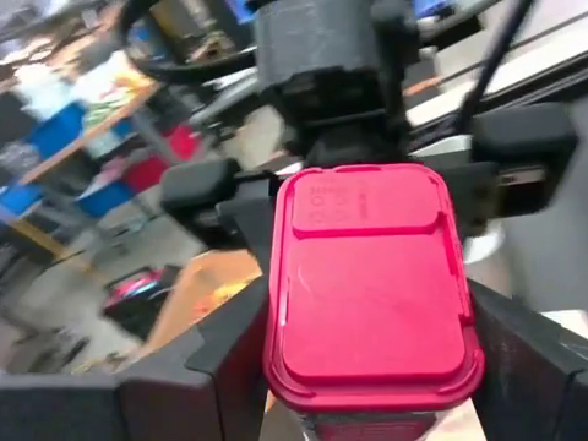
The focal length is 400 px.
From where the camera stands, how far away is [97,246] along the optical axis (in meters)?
4.232

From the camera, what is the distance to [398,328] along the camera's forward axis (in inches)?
3.23

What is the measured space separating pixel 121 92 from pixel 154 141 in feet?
1.332

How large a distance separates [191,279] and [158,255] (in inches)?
115.73

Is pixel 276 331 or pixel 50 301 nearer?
pixel 276 331

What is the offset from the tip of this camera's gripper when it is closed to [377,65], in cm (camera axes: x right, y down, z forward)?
(1.0, -7.5, 3.0)

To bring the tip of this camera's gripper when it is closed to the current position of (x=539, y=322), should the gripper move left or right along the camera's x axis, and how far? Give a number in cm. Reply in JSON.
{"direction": "right", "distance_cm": 2.8}

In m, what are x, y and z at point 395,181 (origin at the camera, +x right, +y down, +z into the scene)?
(0.026, -0.010, 0.101)

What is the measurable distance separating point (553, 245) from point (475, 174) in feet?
0.926

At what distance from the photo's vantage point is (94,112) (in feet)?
9.724

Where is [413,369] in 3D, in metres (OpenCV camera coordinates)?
(0.024, 0.030, 0.077)

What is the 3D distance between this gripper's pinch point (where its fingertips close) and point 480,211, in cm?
8.8

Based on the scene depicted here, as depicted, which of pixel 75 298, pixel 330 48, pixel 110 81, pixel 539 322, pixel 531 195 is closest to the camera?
pixel 539 322

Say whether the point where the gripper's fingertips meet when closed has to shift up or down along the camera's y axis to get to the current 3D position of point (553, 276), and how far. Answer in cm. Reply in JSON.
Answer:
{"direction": "down", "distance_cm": 3.1}

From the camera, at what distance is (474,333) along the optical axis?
84 mm

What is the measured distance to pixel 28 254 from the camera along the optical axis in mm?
4446

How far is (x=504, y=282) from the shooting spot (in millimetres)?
331

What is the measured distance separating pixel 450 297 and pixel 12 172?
3.872 metres

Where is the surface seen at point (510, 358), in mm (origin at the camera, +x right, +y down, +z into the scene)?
(41, 26, 71)

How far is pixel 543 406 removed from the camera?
6.2 cm

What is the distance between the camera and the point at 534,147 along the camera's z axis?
0.147 metres

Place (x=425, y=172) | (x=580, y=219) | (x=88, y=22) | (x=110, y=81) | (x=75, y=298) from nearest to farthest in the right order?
(x=425, y=172) → (x=580, y=219) → (x=110, y=81) → (x=75, y=298) → (x=88, y=22)

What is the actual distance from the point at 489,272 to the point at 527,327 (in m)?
0.275

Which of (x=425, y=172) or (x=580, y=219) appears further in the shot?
(x=580, y=219)

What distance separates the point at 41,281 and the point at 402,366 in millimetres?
5577

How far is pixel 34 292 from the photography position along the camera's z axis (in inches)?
179.56
